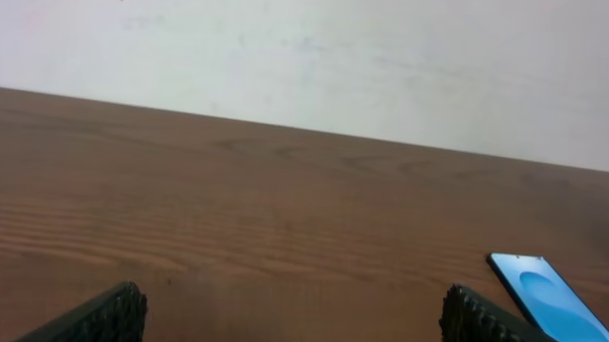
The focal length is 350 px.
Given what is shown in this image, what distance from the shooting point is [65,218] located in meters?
0.33

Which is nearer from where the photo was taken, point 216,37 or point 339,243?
point 339,243

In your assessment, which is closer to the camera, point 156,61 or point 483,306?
point 483,306

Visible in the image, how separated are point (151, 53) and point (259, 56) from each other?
0.17m

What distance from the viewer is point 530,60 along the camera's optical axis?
615 mm

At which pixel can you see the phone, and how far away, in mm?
[562,321], 330 mm

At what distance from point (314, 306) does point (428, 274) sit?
0.14 m

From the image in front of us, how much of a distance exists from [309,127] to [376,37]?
7.19 inches

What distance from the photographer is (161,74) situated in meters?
0.55

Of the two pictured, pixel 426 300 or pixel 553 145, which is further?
pixel 553 145

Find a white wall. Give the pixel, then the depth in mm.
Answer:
(294, 62), 563 mm

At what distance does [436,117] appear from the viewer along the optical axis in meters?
0.65

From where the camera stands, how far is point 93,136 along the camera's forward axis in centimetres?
46.2

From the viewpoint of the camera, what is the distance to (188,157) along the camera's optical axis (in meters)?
0.47

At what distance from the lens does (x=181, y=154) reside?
0.47m

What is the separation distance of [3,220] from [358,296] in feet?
1.09

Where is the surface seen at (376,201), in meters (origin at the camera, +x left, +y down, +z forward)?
(-0.095, 0.041, 0.464)

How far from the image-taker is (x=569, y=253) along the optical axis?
452 mm

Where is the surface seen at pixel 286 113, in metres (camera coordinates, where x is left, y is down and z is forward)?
(0.032, -0.099, 0.606)
